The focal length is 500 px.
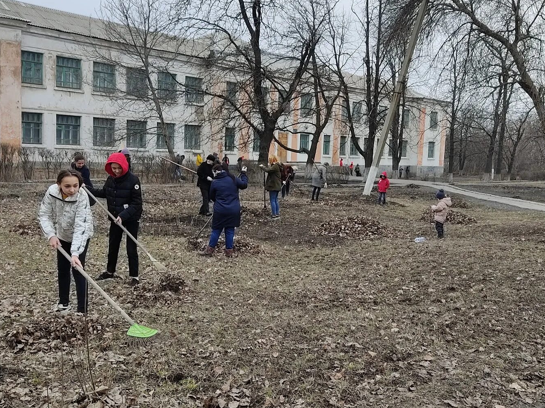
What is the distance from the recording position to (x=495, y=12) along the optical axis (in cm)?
2106

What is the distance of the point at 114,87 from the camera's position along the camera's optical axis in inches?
1323

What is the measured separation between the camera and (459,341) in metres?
5.01

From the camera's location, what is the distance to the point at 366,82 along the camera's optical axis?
30.6m

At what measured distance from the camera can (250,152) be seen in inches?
1645

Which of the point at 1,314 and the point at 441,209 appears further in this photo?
the point at 441,209

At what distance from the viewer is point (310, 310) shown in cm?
613

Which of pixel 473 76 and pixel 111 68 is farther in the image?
pixel 111 68

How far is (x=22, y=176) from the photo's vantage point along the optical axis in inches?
889

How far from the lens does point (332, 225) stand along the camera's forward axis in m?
12.4

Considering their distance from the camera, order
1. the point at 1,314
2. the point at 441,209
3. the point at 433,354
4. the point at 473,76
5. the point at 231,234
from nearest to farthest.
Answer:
1. the point at 433,354
2. the point at 1,314
3. the point at 231,234
4. the point at 441,209
5. the point at 473,76

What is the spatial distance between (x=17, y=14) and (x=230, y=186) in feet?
107

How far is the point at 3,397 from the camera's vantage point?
12.8 feet

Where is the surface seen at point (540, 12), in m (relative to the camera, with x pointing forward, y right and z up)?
(17.38, 9.66, 6.93)

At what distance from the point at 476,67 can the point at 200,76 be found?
1521cm

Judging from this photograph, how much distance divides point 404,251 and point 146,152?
95.5 feet

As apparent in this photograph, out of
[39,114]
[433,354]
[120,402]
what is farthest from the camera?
[39,114]

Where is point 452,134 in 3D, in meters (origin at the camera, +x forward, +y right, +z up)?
(44.25, 16.35, 6.35)

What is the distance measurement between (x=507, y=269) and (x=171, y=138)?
3195 cm

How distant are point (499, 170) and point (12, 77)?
40.1m

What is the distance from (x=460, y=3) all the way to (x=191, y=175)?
16.4 meters

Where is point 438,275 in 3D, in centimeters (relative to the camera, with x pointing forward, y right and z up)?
(741, 253, -109)

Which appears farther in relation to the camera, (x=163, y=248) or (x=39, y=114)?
(x=39, y=114)
